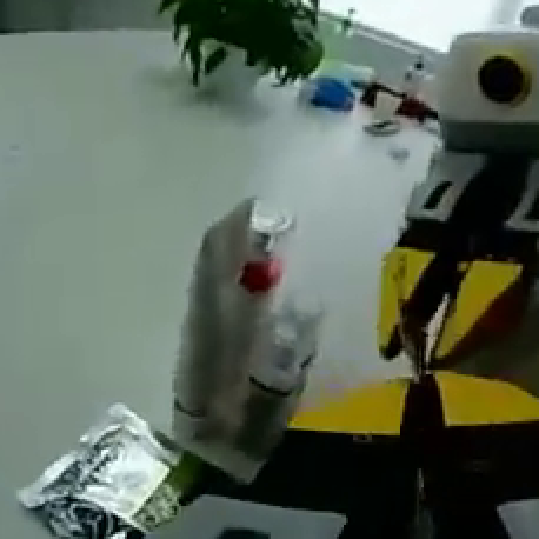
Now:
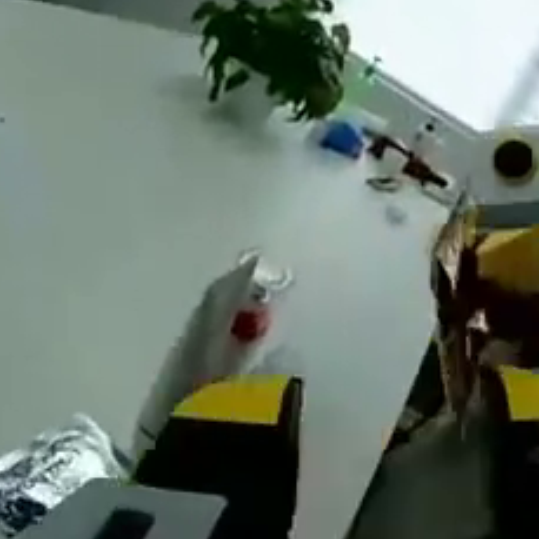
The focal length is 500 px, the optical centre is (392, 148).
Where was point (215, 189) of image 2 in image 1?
[214, 165]
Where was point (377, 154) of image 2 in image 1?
[370, 101]
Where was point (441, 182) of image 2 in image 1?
[435, 115]
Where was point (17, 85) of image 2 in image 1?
[2, 113]
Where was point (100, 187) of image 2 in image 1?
[99, 186]
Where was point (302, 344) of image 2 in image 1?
[320, 285]
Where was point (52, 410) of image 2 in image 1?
[90, 409]
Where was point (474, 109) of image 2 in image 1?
hidden
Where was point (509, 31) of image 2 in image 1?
out of view
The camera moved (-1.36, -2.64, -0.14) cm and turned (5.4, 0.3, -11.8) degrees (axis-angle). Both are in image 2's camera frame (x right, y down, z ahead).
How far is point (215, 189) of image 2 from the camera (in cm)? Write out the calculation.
Same point in image 1: (214, 165)
Lens distortion: too large to triangulate
Depth by eye ≈ 74.7 cm
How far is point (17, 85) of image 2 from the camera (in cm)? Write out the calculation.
Same point in image 1: (2, 113)
Lens distortion: too large to triangulate
Depth by eye ≈ 61.5 cm
